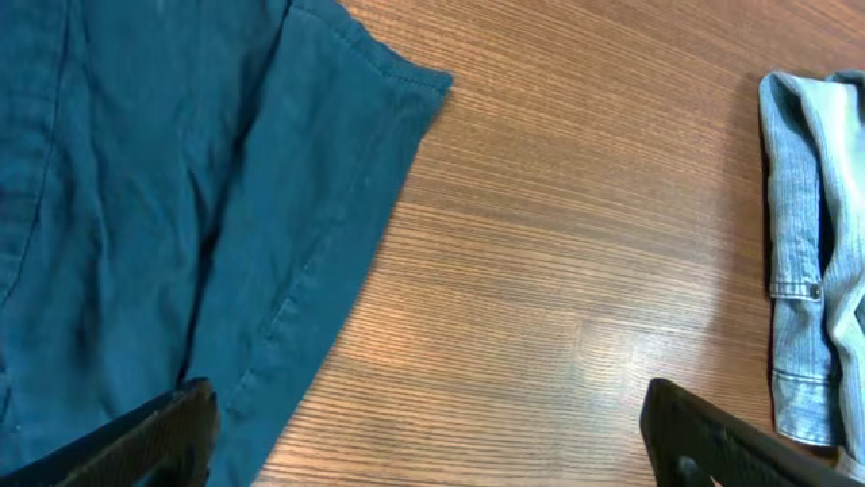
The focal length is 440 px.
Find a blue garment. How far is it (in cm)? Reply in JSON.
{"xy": [812, 108], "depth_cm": 28.3}
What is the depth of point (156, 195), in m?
0.175
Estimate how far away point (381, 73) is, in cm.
21.6
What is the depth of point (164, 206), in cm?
17.5
